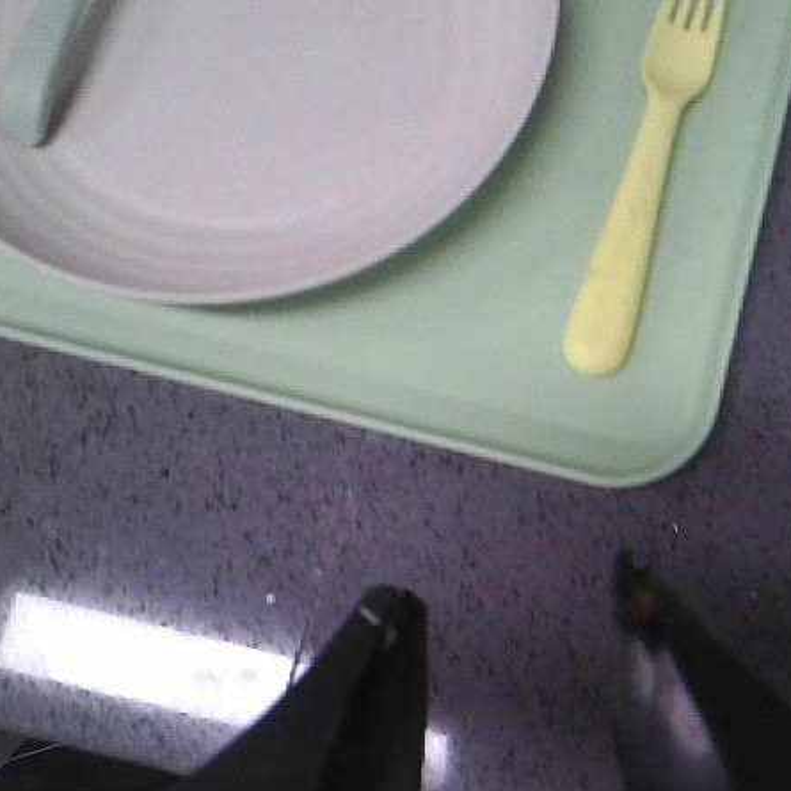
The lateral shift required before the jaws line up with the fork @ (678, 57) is 0.061 meters right.
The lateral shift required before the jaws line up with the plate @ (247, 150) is 0.093 meters left.
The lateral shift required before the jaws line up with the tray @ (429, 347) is 0.028 meters left.
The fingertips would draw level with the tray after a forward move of 0.189 meters.
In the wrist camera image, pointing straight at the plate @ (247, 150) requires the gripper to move up.
